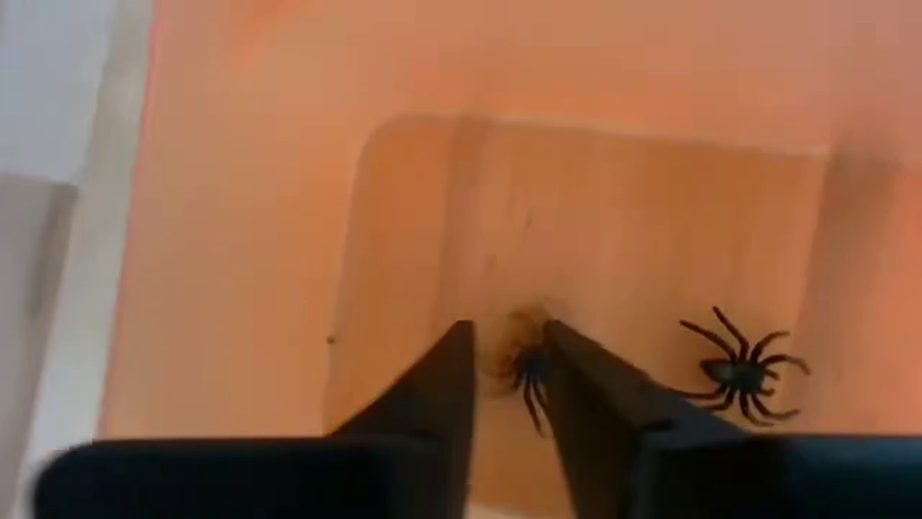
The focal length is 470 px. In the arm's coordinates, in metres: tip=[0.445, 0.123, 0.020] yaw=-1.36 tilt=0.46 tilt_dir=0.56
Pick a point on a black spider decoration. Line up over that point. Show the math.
Black spider decoration: pixel (529, 369)
Spot straight below the gripper: (520, 331)
Gap right in the picture ≈ 0.003 m
Gap up in the picture ≈ -0.011 m
Picture right, in the arm's axes = (cos(yaw), sin(yaw)) = (cos(-1.36), sin(-1.36)) = (0.209, -0.978)
Picture up, in the arm's axes = (-sin(yaw), cos(yaw)) = (0.978, 0.209)
Move = gap right × picture right + gap up × picture up = 0.003 × (0.209, -0.978) + (-0.011) × (0.978, 0.209) = (-0.010, -0.005) m
Target = tip + move = (0.445, 0.123) + (-0.010, -0.005) = (0.435, 0.118) m
Length of the move = √((-0.010)² + (-0.005)²) = 0.011 m
Already lined up (within 0.02 m)? 0.011 < 0.02, so yes
